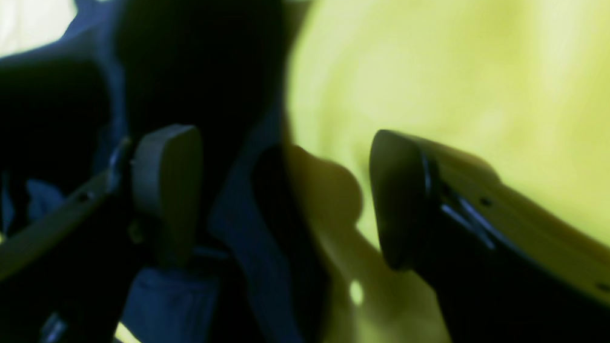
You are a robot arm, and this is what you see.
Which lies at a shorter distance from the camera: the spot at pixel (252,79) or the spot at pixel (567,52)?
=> The spot at pixel (567,52)
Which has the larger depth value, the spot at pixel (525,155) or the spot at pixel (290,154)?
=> The spot at pixel (290,154)
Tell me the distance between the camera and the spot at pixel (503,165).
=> 95 mm
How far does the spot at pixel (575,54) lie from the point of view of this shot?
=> 85 mm
